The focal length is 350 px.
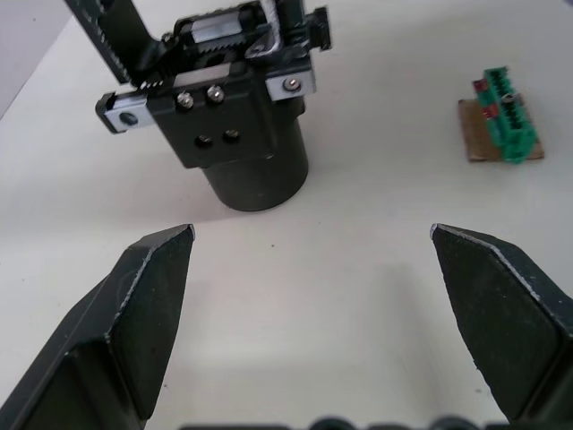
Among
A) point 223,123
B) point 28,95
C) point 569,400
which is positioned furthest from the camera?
point 28,95

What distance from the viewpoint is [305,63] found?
4.24 inches

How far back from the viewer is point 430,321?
11.3 cm

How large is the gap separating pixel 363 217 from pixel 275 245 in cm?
3.8

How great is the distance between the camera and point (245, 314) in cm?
13.1

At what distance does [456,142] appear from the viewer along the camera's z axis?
0.506ft

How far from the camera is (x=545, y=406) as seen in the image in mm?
61

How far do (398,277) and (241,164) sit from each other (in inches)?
2.79

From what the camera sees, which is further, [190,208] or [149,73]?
[190,208]

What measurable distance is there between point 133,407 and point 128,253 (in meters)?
0.03

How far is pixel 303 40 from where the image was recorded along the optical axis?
0.11 metres

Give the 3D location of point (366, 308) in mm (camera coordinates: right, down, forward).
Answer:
(28, 33, 121)

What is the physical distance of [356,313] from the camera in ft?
0.40

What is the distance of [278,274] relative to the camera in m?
0.14

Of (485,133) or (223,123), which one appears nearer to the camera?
(223,123)

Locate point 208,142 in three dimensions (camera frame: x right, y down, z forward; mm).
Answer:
(-26, -24, 119)

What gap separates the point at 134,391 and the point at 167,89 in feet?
0.28

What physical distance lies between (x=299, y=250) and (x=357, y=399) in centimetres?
5.7

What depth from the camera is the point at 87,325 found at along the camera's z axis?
60 millimetres

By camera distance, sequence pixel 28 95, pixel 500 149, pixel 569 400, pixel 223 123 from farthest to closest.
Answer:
pixel 28 95, pixel 500 149, pixel 223 123, pixel 569 400

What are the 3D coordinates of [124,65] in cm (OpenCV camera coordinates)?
(-5.2, -4.8, 11.2)

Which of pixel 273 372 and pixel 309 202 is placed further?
pixel 309 202
